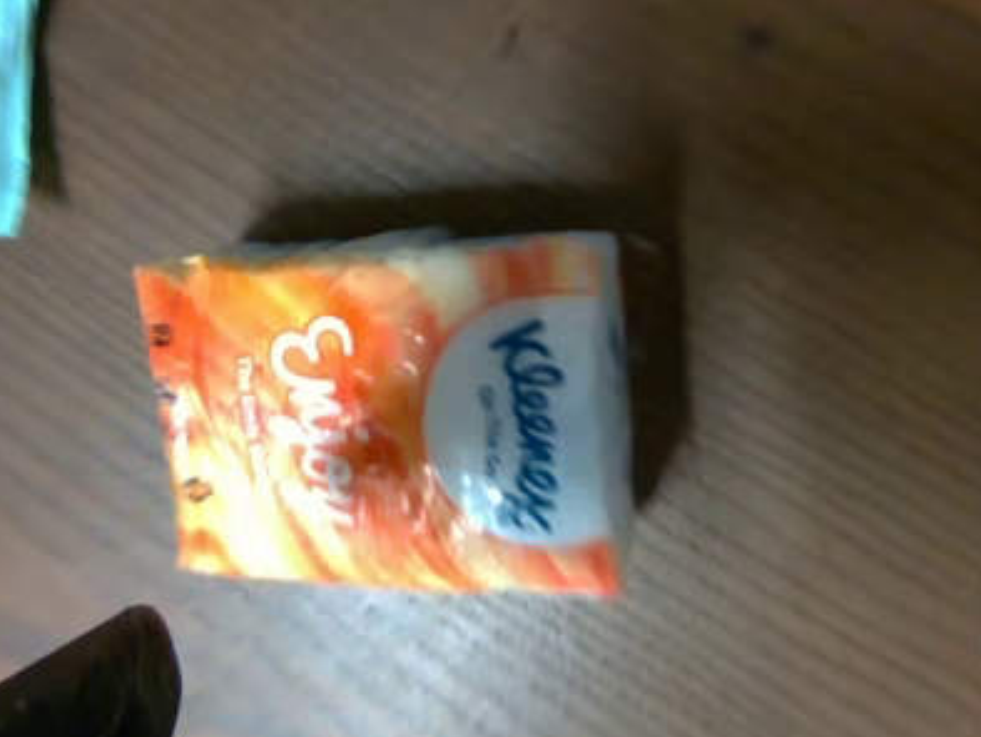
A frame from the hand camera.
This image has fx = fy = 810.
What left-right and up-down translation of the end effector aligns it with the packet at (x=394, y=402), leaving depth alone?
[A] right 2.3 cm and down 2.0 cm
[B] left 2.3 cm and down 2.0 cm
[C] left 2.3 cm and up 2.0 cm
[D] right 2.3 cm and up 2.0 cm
C
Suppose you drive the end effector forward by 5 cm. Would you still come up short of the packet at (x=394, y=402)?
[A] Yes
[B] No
B
